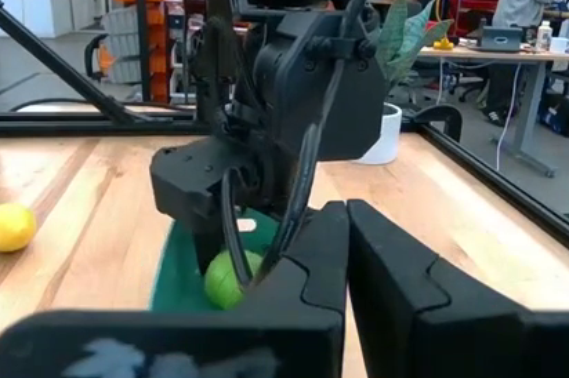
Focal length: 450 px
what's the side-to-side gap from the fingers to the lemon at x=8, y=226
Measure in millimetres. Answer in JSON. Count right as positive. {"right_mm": -268}
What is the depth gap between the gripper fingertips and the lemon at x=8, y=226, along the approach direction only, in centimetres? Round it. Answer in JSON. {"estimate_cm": 24}
